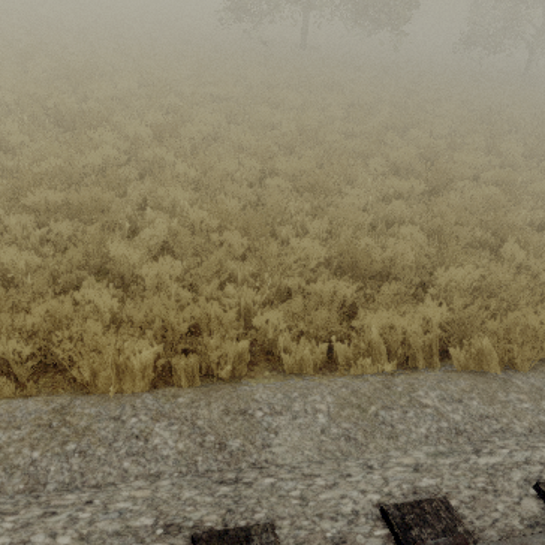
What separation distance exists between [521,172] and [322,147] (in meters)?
5.53

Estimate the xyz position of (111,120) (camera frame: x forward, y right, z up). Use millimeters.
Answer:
(10982, -3559, 3223)

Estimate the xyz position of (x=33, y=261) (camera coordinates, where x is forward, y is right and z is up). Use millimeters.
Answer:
(5588, -2831, 110)

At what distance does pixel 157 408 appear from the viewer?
12.0 ft

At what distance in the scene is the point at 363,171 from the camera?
11.5m

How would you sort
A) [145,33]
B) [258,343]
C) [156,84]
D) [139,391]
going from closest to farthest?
1. [139,391]
2. [258,343]
3. [156,84]
4. [145,33]

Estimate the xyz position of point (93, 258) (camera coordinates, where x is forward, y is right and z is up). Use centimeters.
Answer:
(617, -232, 15)

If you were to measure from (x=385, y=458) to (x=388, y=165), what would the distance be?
9.51 meters

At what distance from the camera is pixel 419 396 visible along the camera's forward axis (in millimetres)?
4287

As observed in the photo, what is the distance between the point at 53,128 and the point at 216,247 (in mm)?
6444

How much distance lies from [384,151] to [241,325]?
333 inches

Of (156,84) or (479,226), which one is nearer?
(479,226)

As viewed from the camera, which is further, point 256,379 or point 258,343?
point 258,343

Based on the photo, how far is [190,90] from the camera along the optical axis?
15.8m

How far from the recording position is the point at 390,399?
13.8 ft

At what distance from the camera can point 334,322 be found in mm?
5456

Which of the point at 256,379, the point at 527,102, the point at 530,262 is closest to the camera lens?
the point at 256,379

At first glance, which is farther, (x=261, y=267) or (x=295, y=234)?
(x=295, y=234)

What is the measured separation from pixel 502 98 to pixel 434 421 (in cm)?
2380

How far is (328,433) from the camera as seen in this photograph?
12.1 feet
